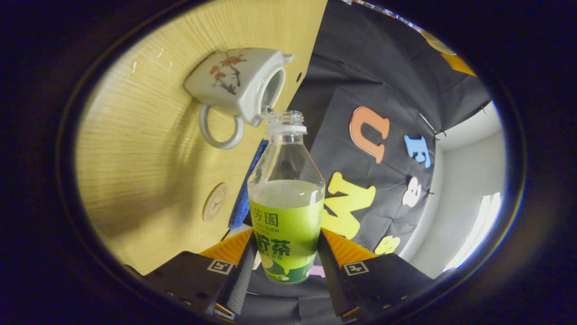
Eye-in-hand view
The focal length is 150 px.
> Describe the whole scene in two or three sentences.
A gripper holds a clear plastic bottle with a green label, its open neck next to the mouth of a white vessel with a handle and a red floral design. The vessel is by a light wooden surface, which also has a small round wooden piece on it. On the other side, colourful letter shapes lie on a black covering.
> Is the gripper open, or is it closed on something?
closed on a bottle
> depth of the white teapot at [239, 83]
~0.069 meters
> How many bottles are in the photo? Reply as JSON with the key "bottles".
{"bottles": 1}
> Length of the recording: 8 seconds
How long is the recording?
8 seconds
